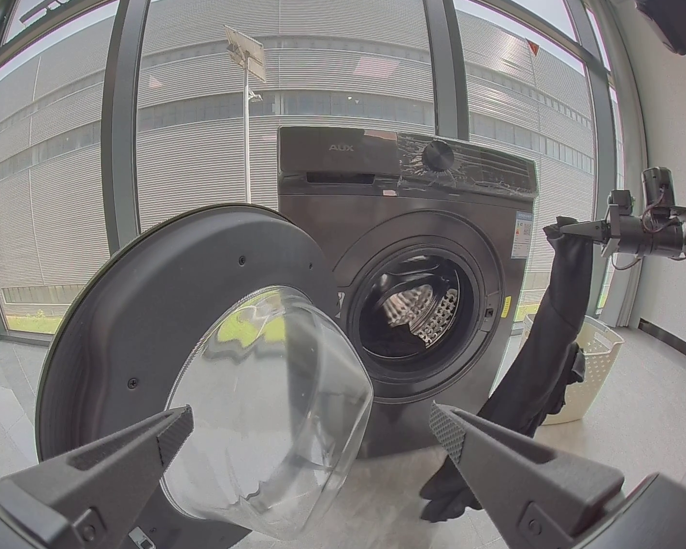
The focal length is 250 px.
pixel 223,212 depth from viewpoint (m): 0.196
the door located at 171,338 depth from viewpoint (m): 0.144
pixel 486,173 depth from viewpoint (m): 0.472
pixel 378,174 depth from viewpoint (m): 0.428
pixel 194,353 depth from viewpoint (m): 0.164
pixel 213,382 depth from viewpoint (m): 0.181
